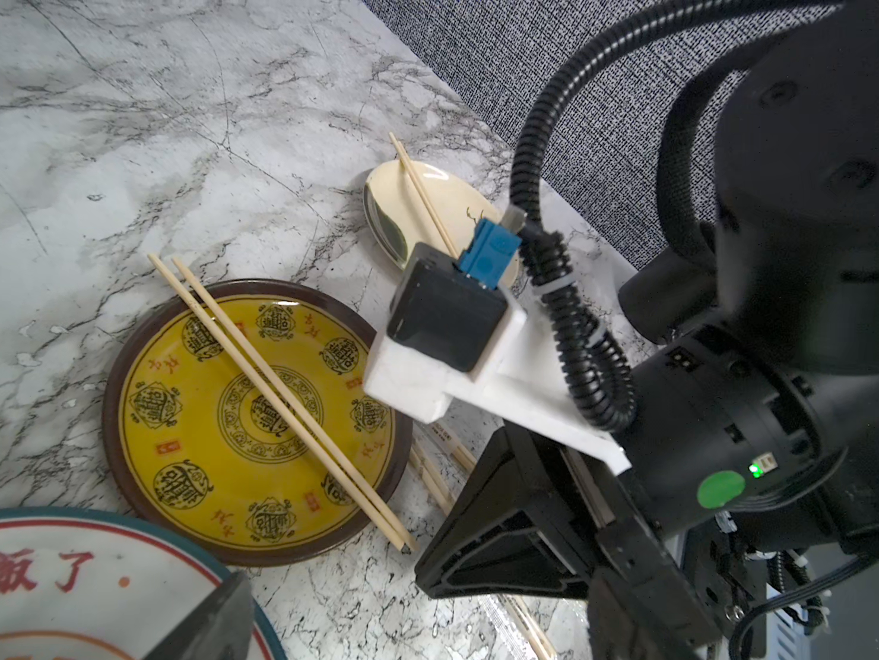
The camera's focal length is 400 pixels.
The remaining forward travel before the fingers are even with the white plate seen at (6,610) is 0.023 m.
Relative to where the gripper currently aims, the white plate seen at (6,610) lies 0.138 m left and 0.042 m down.
